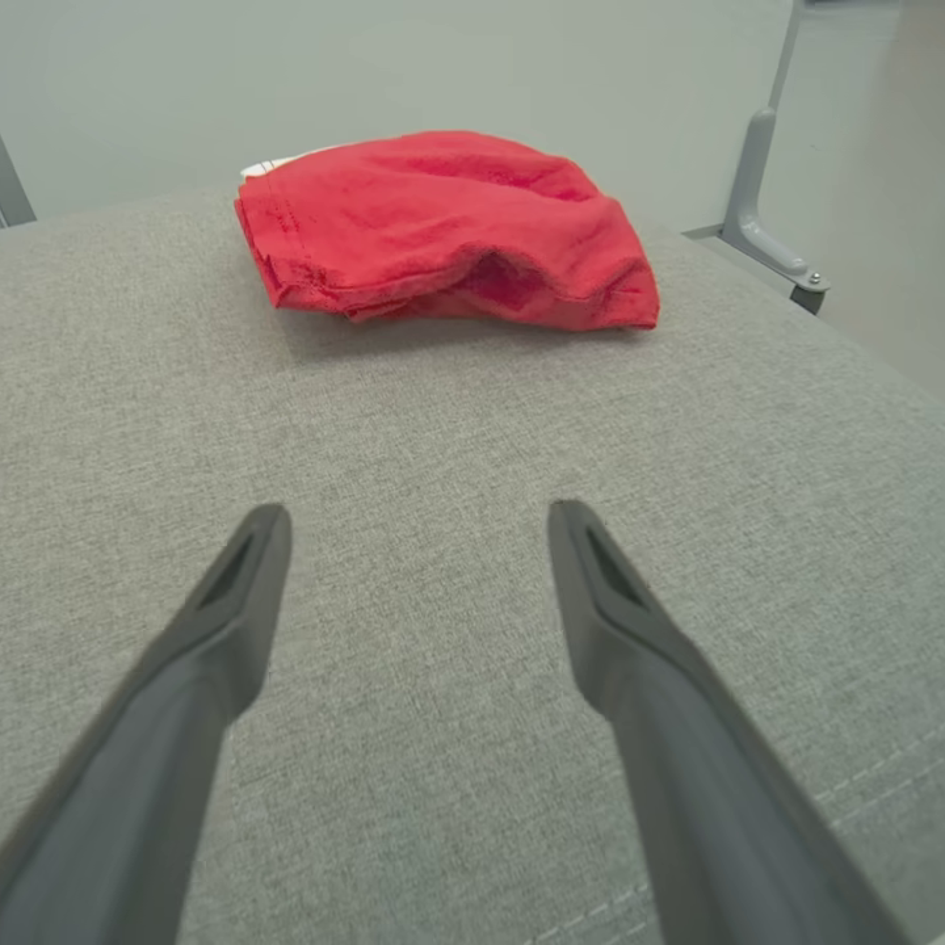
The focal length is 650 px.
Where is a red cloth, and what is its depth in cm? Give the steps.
Location: (450, 225)
Endpoints: (240, 219), (636, 236)
Size in the image = √((636 - 240)² + (236 - 219)²) = 396 px
Real size ≈ 16.1 cm
Depth = focal length · real size / size in the image = 650 · 16.1 / 396 = 26.4 cm
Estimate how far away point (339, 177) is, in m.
0.270
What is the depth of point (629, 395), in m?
0.242
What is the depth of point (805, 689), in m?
0.170
